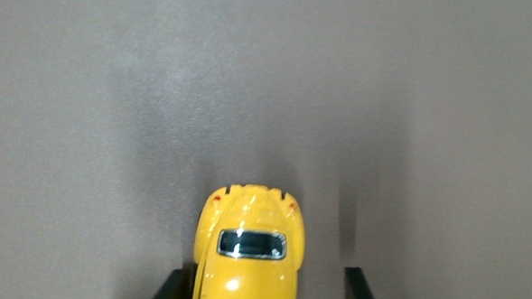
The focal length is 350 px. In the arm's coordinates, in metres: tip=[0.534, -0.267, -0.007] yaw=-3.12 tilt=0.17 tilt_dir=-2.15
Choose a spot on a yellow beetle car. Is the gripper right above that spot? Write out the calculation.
Yellow beetle car: pixel (249, 240)
Spot straight below the gripper: (268, 279)
Offset right in the image ≈ -0.007 m
Offset up in the image ≈ 0.027 m
Image right, in the arm's axes = (cos(yaw), sin(yaw)) = (cos(-3.12), sin(-3.12)) = (-1.000, -0.022)
Image up, in the arm's axes = (-sin(yaw), cos(yaw)) = (0.022, -1.000)
Move = offset right * image right + offset up * image up = -0.007 * (-1.000, -0.022) + 0.027 * (0.022, -1.000) = (0.008, -0.027) m
New position = tip + move = (0.534, -0.267) + (0.008, -0.027) = (0.542, -0.294) m
Length of the move = sqrt(0.008^2 + (-0.027)^2) = 0.028 m
Lined up (within 0.02 m)? 0.028 >= 0.02, so no
